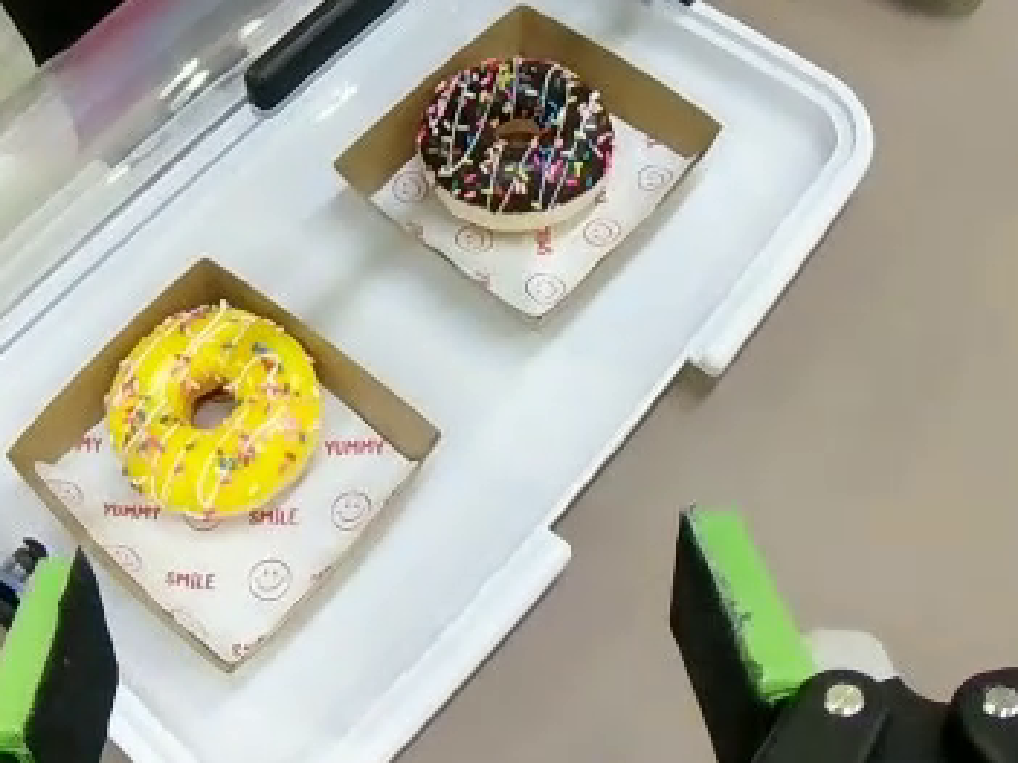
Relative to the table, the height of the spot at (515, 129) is 1.7 inches.
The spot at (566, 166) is 1.6 inches above the table.
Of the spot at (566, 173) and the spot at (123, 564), the spot at (566, 173) is higher.
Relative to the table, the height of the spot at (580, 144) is 1.7 inches.
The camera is 17.2 inches above the table.
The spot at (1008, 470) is 0.0 inches above the table.
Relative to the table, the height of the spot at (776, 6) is 0.0 inches.
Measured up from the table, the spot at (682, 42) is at 0.6 inches.
